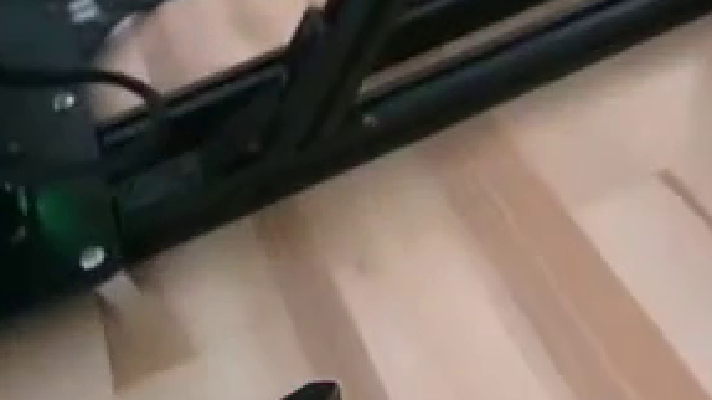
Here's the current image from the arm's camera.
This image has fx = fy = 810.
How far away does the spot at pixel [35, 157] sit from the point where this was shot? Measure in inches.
13.6 inches.

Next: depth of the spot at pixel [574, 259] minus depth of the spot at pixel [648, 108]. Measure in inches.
-1.7 inches.

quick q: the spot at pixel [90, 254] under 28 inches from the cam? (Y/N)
Y.

